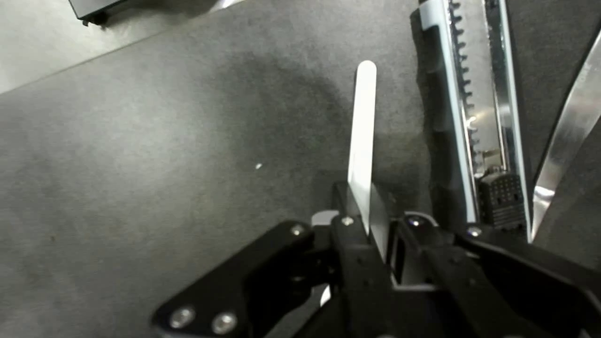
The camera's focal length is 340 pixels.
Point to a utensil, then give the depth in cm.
x=363, y=108, 15.9 cm
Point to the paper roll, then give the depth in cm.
I don't see the paper roll anywhere in the frame.
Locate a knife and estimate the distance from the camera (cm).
x=572, y=117, 16.0 cm
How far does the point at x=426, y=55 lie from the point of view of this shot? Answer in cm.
The point at x=426, y=55 sits about 15.4 cm away.
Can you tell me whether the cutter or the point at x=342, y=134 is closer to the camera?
That's the cutter.
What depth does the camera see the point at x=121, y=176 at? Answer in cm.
Roughly 17.0 cm.
